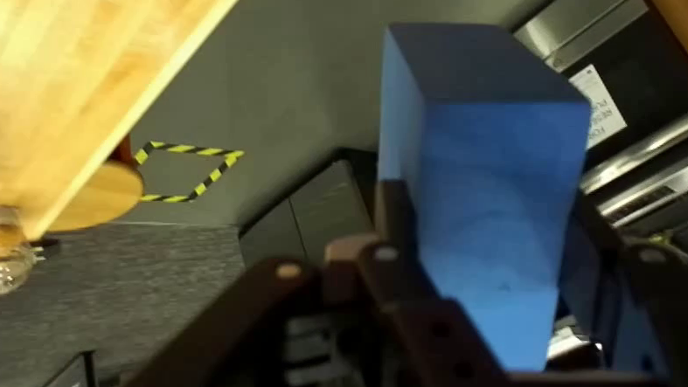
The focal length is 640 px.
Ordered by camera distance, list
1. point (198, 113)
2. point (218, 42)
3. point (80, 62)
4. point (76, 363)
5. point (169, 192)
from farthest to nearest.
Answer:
point (76, 363), point (169, 192), point (198, 113), point (218, 42), point (80, 62)

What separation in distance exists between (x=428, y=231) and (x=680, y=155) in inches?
80.69

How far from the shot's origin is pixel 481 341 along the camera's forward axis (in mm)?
94

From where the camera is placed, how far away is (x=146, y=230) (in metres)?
3.20

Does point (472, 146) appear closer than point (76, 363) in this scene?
Yes

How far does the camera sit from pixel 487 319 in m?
0.15

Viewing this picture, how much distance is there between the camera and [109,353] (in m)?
4.75

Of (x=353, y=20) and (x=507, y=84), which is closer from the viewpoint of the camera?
(x=507, y=84)

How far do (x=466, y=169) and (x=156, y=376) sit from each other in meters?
0.07

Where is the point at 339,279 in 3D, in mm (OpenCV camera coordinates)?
(-1, 17, 126)

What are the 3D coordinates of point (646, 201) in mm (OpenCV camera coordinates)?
(971, 25, 2033)

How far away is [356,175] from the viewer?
2955mm

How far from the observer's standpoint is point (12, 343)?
4.00 meters

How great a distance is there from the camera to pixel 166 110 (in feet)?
7.68

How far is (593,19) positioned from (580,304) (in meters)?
2.32

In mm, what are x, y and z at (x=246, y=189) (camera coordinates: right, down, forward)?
(-466, -24, 3113)

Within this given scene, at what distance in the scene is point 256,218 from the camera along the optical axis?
11.326ft

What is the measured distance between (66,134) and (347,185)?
220.6 cm

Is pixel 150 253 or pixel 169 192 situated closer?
pixel 169 192

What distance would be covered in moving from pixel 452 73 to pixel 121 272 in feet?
11.97

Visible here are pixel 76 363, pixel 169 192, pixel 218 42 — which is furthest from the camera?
pixel 76 363

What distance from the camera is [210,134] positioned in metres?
2.58

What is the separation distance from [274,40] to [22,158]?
1.47 meters
